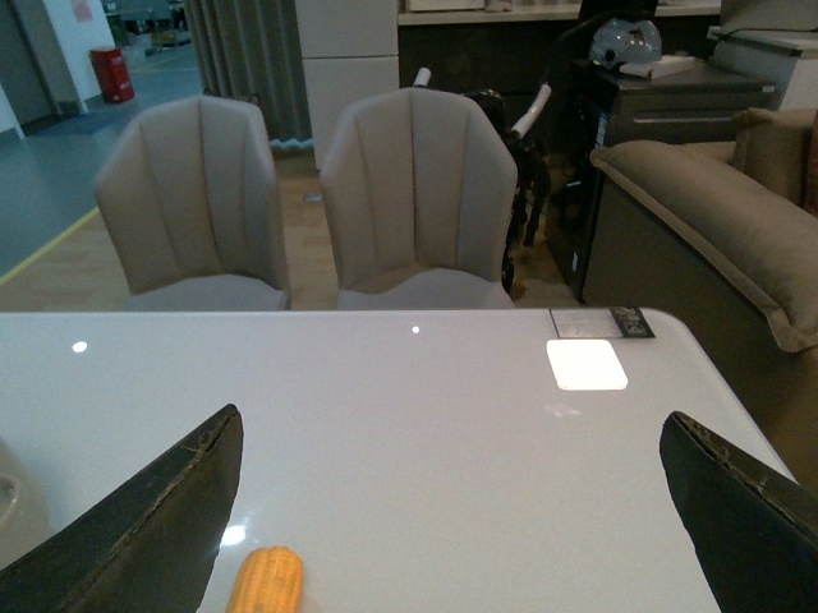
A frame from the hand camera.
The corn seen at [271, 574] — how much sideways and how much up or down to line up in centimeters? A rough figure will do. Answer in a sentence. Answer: Slide 11 cm left and 29 cm down.
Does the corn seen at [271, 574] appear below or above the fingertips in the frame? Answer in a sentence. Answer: In the frame, the corn seen at [271, 574] is below the fingertips.
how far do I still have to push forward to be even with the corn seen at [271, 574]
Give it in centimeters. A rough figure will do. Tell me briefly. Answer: 15 cm.
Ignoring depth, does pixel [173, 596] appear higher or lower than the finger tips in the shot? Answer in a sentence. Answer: In the shot, pixel [173, 596] appears lower than the finger tips.
